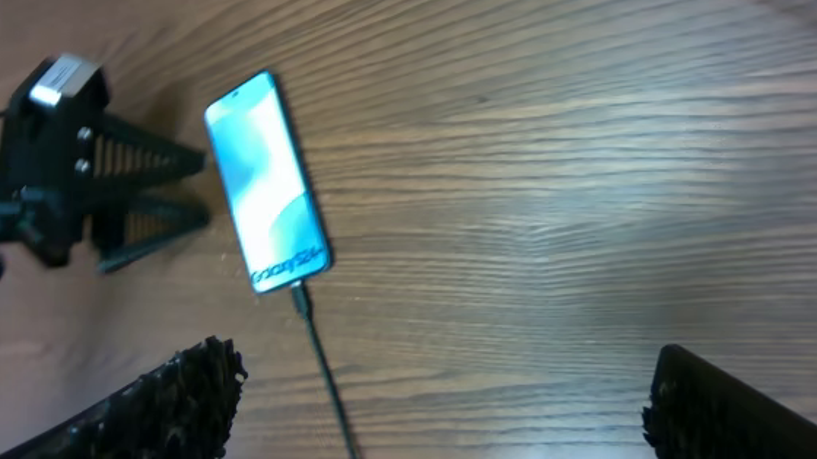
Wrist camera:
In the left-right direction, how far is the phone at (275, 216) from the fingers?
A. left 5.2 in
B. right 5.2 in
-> A
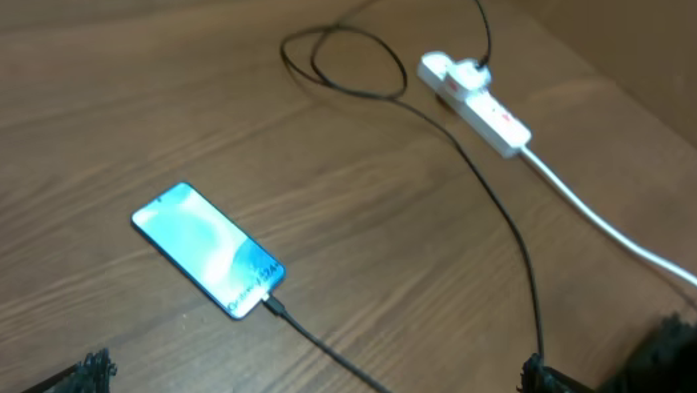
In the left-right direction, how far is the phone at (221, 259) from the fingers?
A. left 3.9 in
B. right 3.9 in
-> A
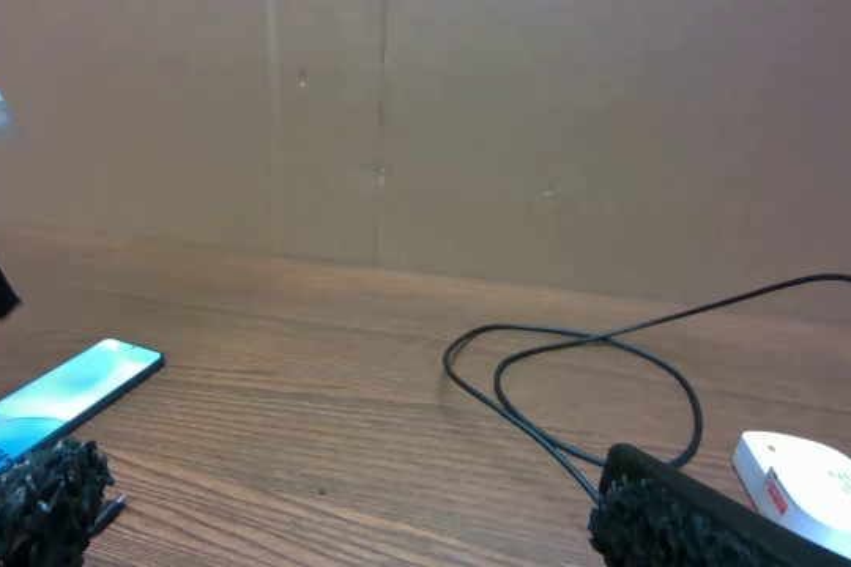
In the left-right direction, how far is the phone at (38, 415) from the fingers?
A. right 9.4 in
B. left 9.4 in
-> B
